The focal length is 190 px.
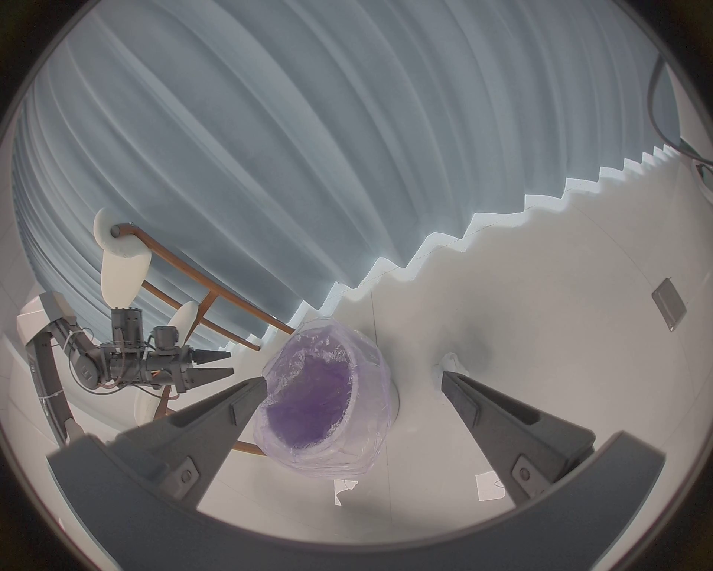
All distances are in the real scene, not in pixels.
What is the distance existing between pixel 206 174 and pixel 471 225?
860mm

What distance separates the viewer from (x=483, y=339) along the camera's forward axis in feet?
1.297

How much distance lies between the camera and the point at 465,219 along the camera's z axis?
530 millimetres

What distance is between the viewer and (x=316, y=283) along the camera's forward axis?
739 millimetres

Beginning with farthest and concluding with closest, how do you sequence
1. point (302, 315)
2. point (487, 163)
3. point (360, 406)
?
point (302, 315), point (487, 163), point (360, 406)

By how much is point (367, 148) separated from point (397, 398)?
2.000 feet

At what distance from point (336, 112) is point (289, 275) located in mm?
504

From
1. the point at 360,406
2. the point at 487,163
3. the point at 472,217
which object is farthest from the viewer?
the point at 472,217

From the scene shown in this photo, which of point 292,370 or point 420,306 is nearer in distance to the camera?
point 292,370

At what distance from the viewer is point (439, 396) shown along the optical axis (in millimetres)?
381

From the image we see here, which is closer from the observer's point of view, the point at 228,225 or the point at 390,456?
the point at 390,456

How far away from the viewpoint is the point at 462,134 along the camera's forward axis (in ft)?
1.282

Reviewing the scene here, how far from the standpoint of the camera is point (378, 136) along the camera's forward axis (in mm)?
410

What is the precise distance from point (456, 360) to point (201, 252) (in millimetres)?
813

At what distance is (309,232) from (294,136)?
0.841 feet

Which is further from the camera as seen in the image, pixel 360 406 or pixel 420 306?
pixel 420 306

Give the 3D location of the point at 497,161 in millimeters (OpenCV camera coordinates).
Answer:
(394, -345, 401)

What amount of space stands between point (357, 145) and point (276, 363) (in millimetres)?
516

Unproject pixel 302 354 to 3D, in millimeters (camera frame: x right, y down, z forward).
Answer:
(-96, 125, 331)

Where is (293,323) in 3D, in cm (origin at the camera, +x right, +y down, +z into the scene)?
(-28.5, 17.2, 84.6)

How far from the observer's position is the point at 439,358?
1.419 feet

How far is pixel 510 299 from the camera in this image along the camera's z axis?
40.7cm

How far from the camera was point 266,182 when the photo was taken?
41.0 cm
